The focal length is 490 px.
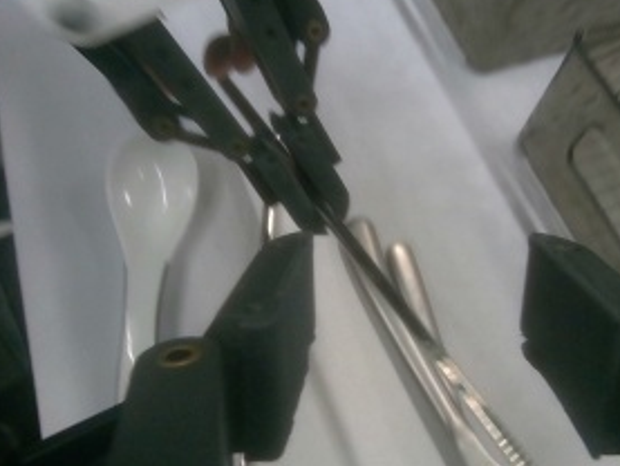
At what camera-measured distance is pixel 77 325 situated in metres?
0.23

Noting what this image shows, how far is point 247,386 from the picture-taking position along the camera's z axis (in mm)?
73

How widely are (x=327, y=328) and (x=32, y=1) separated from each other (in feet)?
0.53

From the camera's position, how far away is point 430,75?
0.29 m

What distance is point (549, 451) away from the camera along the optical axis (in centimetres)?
20.2

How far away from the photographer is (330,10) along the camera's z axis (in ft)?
1.00

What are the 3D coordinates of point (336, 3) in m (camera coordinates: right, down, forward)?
(0.018, -0.145, 0.308)

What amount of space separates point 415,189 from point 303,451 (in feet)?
0.45

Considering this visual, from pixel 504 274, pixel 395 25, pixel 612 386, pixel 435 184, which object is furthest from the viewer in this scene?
pixel 395 25

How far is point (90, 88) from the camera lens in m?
0.28

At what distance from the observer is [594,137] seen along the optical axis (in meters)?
0.20

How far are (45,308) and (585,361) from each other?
0.754ft

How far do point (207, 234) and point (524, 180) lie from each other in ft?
0.56

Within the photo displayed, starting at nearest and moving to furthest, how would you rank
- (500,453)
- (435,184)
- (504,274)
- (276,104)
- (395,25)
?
(500,453)
(504,274)
(435,184)
(276,104)
(395,25)

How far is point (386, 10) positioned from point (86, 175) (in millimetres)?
201

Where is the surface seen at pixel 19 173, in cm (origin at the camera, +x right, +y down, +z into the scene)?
(-14.3, -3.0, 26.3)

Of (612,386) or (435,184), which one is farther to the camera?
(435,184)

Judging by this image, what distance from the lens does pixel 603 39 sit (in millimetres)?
204

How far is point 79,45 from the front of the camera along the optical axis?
13.0 centimetres

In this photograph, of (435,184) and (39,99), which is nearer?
(435,184)

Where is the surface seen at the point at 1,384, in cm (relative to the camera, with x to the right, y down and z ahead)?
(-16.1, 8.0, 27.9)

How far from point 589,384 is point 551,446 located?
163 millimetres
